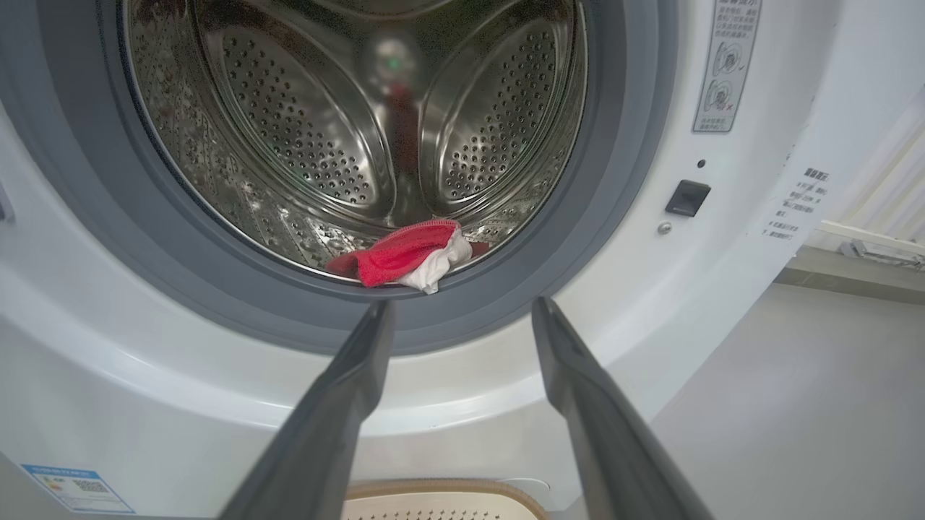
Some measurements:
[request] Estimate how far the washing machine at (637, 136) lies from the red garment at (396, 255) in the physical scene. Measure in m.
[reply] 0.200
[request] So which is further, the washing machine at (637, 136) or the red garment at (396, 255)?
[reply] red garment
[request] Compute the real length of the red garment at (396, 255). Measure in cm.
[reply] 10.3
